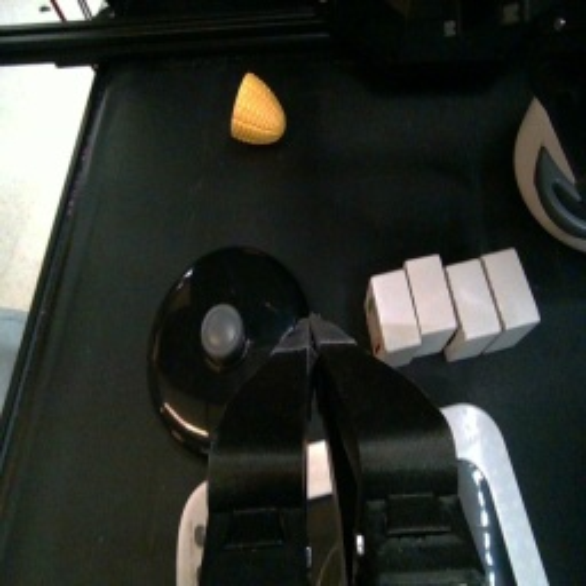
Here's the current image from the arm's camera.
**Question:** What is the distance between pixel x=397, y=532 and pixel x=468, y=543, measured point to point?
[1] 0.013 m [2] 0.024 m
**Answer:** 1

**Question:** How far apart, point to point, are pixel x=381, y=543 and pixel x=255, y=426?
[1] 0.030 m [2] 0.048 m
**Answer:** 1

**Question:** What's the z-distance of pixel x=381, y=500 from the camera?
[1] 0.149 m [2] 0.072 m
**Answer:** 2

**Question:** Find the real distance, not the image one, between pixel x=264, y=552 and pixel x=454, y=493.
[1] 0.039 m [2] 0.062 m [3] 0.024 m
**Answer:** 1

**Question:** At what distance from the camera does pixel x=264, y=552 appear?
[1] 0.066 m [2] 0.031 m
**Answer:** 1

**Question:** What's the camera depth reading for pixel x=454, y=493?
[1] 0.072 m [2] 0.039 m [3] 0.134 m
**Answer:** 1

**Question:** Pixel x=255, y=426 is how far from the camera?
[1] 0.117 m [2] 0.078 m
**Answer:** 2

